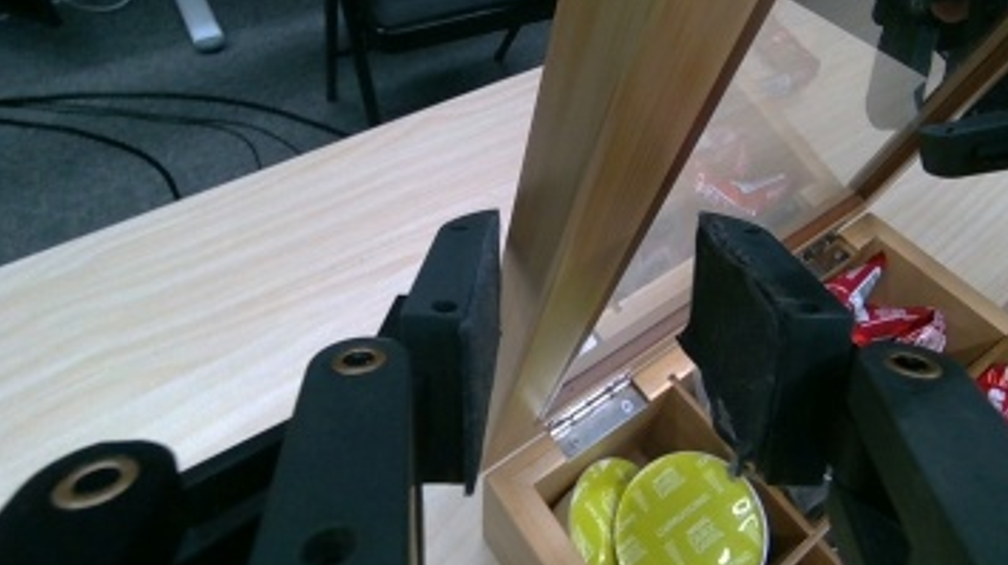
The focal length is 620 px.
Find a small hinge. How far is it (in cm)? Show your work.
Pixel: (617, 401)
Opposite edges: (557, 444), (633, 389)
Size in pixels = sqrt((633 - 557)^2 + (444 - 389)^2) = 94 px
Physical size: about 3.6 cm
Depth = focal length * physical size / size in pixels = 620 * 3.6 / 94 = 23.7 cm
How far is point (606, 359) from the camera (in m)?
0.222
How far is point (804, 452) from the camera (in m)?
0.077
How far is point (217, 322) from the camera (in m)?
0.320
